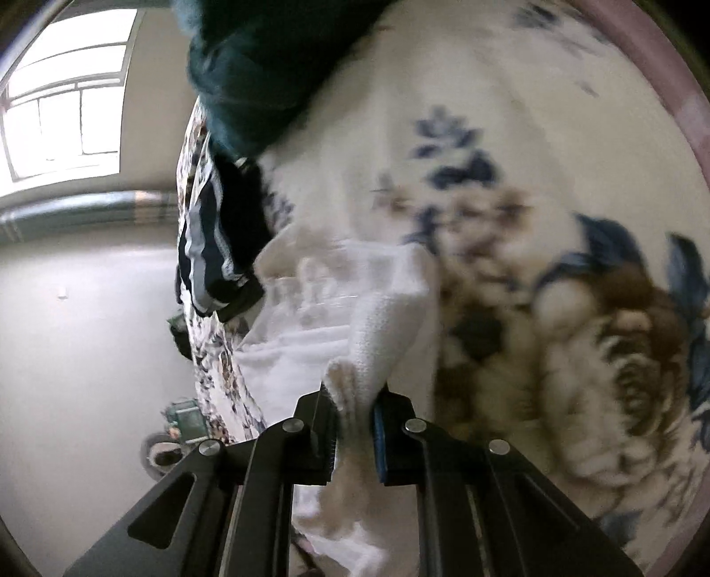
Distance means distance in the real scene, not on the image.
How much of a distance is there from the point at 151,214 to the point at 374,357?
2.436 m

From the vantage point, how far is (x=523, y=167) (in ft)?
0.492

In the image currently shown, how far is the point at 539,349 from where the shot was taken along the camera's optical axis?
0.506ft

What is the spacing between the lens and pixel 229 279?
0.406 metres

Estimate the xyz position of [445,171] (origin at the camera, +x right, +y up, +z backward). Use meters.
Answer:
(0.074, 0.105, -0.195)

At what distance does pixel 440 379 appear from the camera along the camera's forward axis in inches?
8.53

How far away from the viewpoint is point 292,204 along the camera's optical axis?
0.352m

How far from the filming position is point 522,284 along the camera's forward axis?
16.2 cm

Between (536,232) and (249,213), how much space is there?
40.7 centimetres

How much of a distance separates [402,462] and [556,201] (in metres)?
0.182

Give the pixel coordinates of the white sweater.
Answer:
(346, 320)

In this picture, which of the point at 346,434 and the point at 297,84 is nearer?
the point at 346,434

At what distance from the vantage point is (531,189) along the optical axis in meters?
0.149

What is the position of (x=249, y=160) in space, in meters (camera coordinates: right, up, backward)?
(-0.195, 0.257, -0.427)

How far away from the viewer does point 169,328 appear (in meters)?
1.878

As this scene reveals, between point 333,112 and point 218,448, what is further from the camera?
point 333,112

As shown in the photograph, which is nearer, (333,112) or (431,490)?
(431,490)

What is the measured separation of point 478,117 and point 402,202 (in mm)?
105
